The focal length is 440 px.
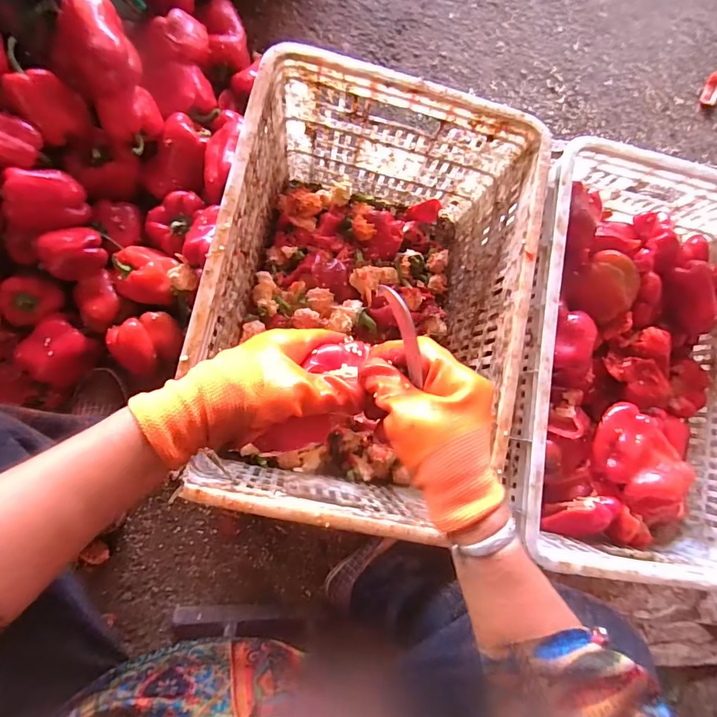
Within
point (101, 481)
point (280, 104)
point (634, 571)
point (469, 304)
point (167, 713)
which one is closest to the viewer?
point (101, 481)

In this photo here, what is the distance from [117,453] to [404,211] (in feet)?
2.102

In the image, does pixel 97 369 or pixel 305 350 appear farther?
pixel 97 369

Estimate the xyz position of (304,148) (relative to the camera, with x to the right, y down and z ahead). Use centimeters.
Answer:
(-8.2, -31.5, 65.7)

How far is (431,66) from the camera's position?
2.696 feet

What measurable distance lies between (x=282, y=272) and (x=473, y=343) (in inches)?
12.34

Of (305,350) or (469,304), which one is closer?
(305,350)

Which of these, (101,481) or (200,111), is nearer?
(101,481)

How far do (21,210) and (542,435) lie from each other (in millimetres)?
712

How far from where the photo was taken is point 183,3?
0.669 m

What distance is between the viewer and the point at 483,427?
11.61 inches

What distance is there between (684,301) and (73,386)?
0.908 metres

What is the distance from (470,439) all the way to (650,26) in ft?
3.602

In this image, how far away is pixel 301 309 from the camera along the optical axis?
63.6 cm

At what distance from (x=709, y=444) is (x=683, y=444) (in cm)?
3.8

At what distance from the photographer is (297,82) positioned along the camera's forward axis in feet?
1.759

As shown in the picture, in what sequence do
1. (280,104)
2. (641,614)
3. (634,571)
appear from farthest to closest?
(641,614) > (280,104) > (634,571)

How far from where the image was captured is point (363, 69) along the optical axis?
50.0 cm

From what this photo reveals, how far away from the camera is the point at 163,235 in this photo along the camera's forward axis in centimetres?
65.4

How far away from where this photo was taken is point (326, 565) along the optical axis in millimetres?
704

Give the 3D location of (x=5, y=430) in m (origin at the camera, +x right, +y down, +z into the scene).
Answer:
(-0.264, 0.054, 0.327)

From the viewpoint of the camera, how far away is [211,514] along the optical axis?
698 mm

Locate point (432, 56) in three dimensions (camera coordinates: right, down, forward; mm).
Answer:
(139, -570, 823)
